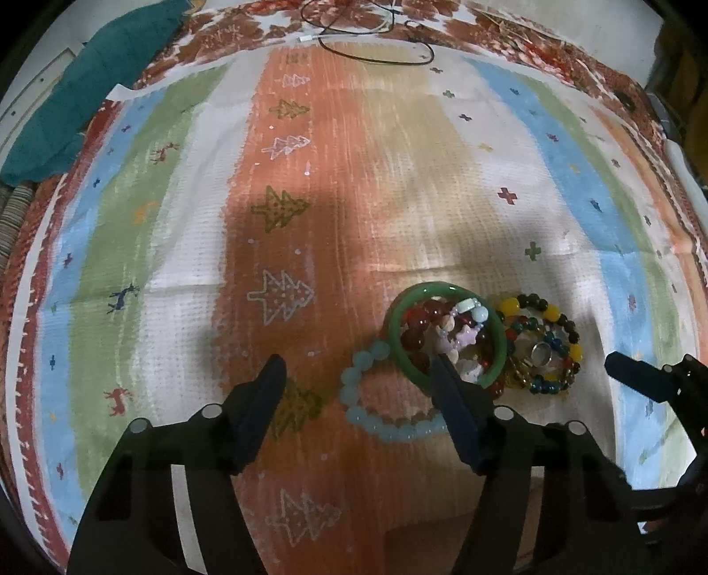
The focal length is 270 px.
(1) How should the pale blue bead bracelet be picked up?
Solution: Grip a few beads gently and lift slowly, making sure it isn't caught on the other jewellery so its string isn't strained.
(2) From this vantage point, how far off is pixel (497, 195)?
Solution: 20 cm
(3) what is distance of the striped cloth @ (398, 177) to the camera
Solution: 20 cm
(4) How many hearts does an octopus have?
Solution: An octopus has three hearts.
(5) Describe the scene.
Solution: A colourful striped cloth with small printed trees, animals and crosses is spread over a surface. A group of bracelets, including a green bangle and several beaded ones, lies on it near the dark gripper fingers. A teal cushion or folded fabric is at the upper left, and a dark cord lies at the top.
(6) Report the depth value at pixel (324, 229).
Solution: 18 cm
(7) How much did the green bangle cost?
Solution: I can't tell its price from a photo.
